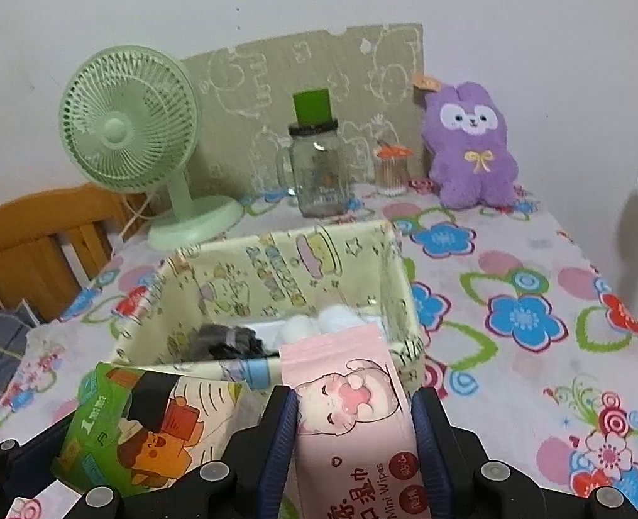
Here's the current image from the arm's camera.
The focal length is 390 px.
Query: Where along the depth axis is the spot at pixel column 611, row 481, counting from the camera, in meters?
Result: Along the camera's viewing axis, the spot at pixel column 611, row 481 is 0.170 meters out.
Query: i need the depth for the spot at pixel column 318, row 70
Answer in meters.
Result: From the lens, the spot at pixel column 318, row 70 is about 0.604 meters away.
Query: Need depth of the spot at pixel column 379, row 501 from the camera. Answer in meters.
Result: Seen from the camera, the spot at pixel column 379, row 501 lies at a depth of 0.091 meters.
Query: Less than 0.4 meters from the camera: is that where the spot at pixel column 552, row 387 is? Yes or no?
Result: yes
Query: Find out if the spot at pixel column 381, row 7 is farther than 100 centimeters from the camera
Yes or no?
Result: no
